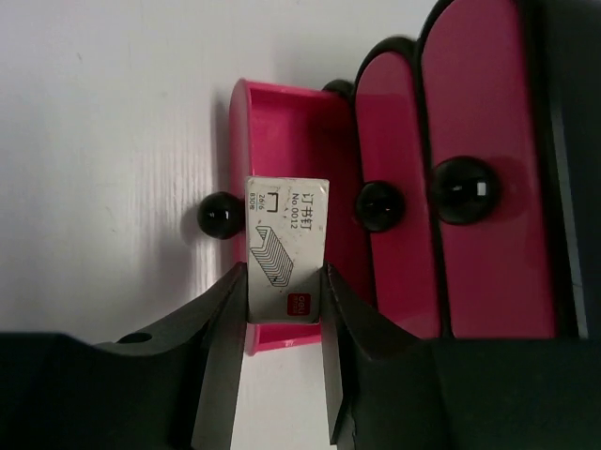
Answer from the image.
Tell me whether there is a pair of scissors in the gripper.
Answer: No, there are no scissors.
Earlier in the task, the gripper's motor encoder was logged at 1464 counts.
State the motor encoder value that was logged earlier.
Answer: The motor encoder was logged at 1464 counts.
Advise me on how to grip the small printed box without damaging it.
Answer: Hold it by its opposite sides with light, even pressure so that it doesn't get crushed.
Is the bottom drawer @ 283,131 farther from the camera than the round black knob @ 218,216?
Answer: Yes.
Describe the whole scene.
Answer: A dark two-fingered gripper holds a small white box with Chinese print over an open pink drawer. Other pink drawer fronts with round black knobs are to the right, in a unit with dark edges. The surface around it is pale.
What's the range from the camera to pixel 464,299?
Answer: Roughly 165 millimetres.
